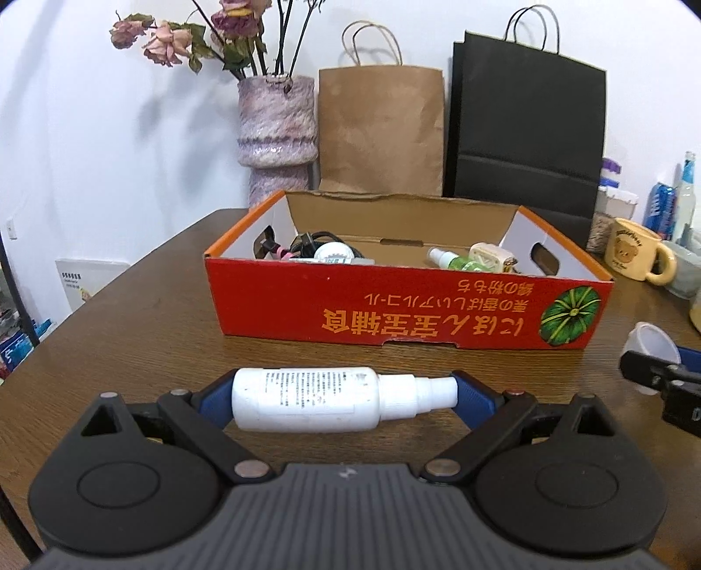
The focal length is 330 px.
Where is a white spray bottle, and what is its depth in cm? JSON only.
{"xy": [316, 399], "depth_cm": 11.6}
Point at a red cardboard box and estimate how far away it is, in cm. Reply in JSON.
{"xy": [394, 311], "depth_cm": 22.9}
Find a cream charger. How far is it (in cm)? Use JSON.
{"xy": [490, 257], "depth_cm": 31.4}
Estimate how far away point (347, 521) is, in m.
0.045
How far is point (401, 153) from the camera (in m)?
0.474
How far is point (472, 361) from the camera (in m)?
0.232
